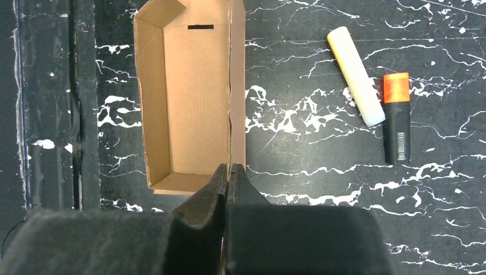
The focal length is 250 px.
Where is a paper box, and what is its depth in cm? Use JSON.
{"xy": [189, 31], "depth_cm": 27.6}
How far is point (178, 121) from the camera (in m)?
0.294
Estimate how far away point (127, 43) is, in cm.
31.0
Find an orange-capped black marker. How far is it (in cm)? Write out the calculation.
Pixel: (395, 80)
Endpoints: (396, 73), (397, 164)
Span in pixels = √((397 − 396)² + (164 − 73)²) = 91 px
True span ≈ 10.3 cm
Depth = focal length × true span ÷ span in pixels = 250 × 10.3 ÷ 91 = 28.3 cm
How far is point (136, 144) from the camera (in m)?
0.315
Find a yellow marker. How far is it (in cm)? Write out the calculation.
Pixel: (340, 40)
Endpoints: (335, 29), (377, 123)
Span in pixels = √((377 − 335)² + (123 − 29)²) = 103 px
True span ≈ 11.7 cm
Depth = focal length × true span ÷ span in pixels = 250 × 11.7 ÷ 103 = 28.4 cm
